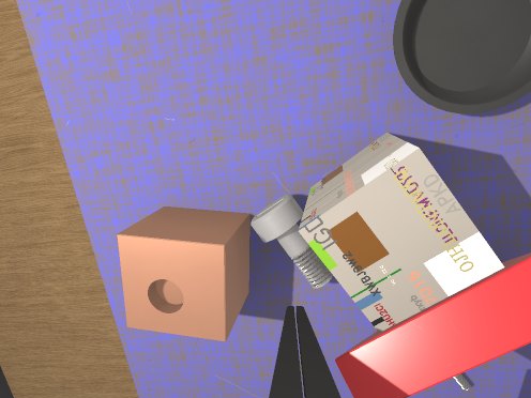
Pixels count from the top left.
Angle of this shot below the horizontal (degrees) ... 71
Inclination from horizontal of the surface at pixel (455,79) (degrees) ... 0
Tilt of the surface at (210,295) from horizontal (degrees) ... 0
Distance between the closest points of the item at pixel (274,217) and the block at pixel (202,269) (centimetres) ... 0.5
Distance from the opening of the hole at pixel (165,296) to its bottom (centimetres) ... 0.9
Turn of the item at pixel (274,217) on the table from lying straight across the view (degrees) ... 53
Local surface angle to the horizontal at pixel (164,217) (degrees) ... 90
